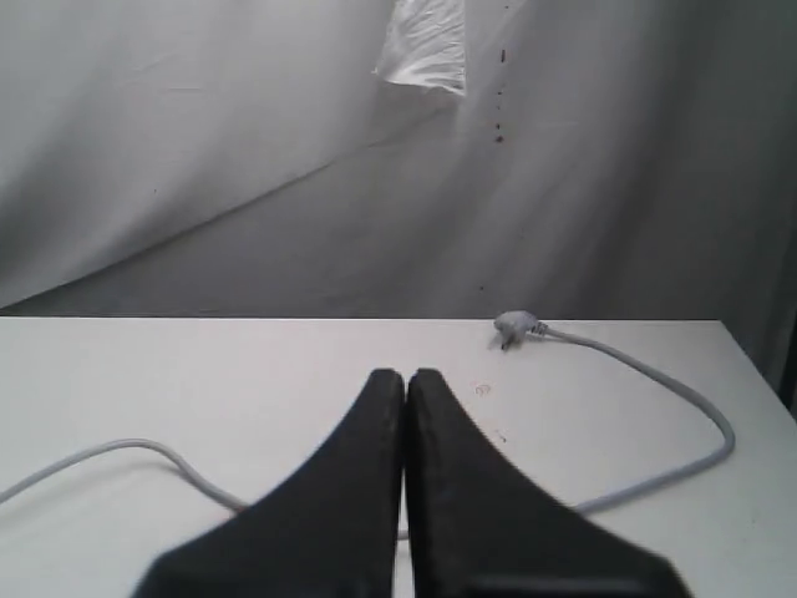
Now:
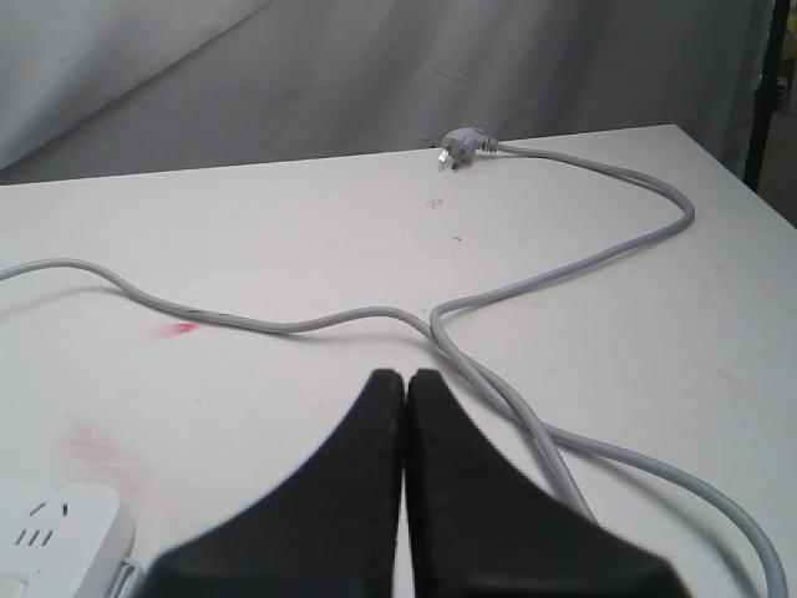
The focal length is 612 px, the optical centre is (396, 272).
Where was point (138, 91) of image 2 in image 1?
[218, 221]
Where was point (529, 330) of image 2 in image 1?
hidden
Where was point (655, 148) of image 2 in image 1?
[699, 350]
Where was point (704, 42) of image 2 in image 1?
[754, 220]
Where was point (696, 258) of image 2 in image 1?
[733, 498]
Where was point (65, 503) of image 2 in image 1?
out of view
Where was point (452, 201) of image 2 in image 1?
[499, 390]
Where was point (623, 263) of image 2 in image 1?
[661, 495]
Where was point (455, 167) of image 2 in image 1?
[504, 347]
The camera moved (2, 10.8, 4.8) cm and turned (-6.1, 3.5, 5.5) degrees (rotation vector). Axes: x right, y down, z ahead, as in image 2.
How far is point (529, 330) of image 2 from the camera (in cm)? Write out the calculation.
Match in image 1: hidden, so can't triangulate
Estimated depth ~ 40.5 cm
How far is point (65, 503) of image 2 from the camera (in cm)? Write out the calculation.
Match in image 1: out of view, so can't triangulate
Estimated depth ~ 27.4 cm
